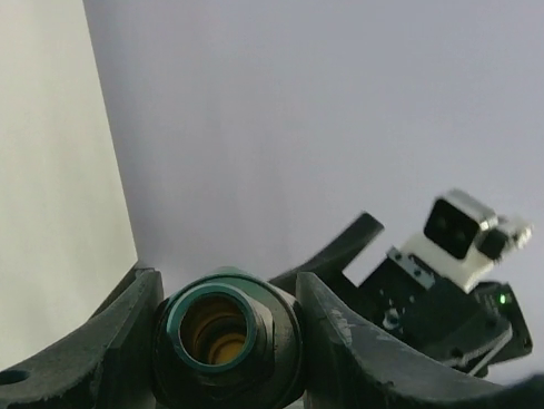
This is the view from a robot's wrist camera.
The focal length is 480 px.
### Tell me how far into the scene pixel 13,226 sits, measured from the camera.
[1] 460 mm
[2] 1993 mm
[3] 957 mm
1

### Tell me how far into the scene pixel 82,245 sits, measured from the camera.
[1] 595 mm
[2] 3823 mm
[3] 1107 mm
[4] 2057 mm
1

### Tell me how far into the scene pixel 394,191 sits, measured from the camera.
[1] 3898 mm
[2] 1321 mm
[3] 2269 mm
[4] 769 mm
4

### Tell me how far into the scene pixel 253,11 sits, measured from the camera.
[1] 1185 mm
[2] 705 mm
2

### Tell me how far into the scene pixel 522,292 sits, measured from the camera.
[1] 6845 mm
[2] 805 mm
[3] 1644 mm
[4] 3354 mm
2

